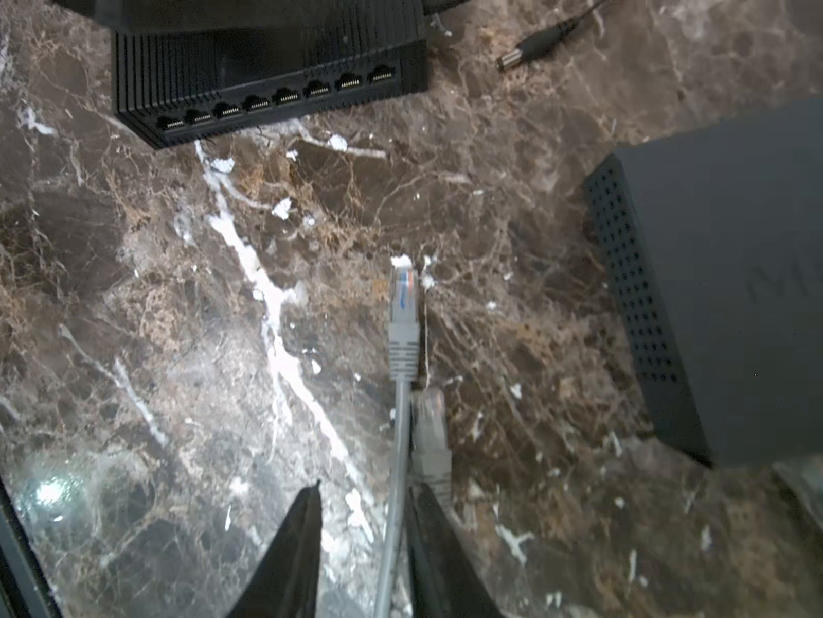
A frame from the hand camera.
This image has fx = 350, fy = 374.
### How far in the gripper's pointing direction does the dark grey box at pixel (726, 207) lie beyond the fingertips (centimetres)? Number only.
5.2

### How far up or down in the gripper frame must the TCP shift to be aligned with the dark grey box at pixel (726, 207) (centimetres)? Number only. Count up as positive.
6.4

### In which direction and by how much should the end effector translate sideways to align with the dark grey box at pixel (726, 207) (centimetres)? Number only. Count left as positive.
-12.0

